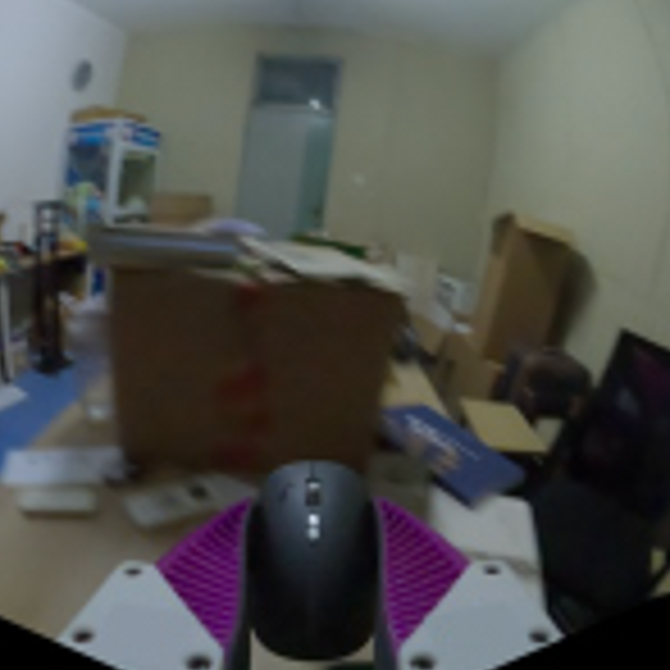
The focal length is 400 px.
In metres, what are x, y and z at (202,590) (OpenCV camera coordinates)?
(-0.034, 0.068, 0.086)

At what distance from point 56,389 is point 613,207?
130.02 inches

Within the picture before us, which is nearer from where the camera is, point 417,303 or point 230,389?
point 230,389

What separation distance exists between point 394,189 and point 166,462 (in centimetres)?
345.4

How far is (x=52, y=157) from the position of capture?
2541 millimetres

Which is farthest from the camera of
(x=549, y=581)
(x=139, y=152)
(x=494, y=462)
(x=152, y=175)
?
(x=152, y=175)

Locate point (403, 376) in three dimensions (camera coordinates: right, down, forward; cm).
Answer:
(18.6, 11.0, 106.9)

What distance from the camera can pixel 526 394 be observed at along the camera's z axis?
5.450 ft

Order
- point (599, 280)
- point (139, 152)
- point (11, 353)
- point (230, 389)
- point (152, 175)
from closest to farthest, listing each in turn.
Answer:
point (230, 389) → point (599, 280) → point (11, 353) → point (139, 152) → point (152, 175)

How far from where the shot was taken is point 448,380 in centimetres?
254.1

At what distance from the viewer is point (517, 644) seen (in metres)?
0.06

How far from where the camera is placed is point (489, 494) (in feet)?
1.87

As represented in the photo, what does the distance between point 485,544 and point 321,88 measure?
152.81 inches

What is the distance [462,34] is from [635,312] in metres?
3.16

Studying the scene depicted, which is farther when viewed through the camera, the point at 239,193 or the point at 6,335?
the point at 239,193

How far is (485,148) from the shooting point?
3.38 metres

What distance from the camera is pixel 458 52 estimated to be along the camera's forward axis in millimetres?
3128

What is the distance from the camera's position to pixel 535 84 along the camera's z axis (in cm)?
238.7

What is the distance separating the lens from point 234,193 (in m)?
3.55

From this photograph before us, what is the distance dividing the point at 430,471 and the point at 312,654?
53.6 centimetres

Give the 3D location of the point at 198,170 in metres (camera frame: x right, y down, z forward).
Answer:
(-1.299, -1.610, 3.485)

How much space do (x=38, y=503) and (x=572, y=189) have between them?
273.8 centimetres

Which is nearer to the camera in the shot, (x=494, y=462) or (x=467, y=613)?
(x=467, y=613)
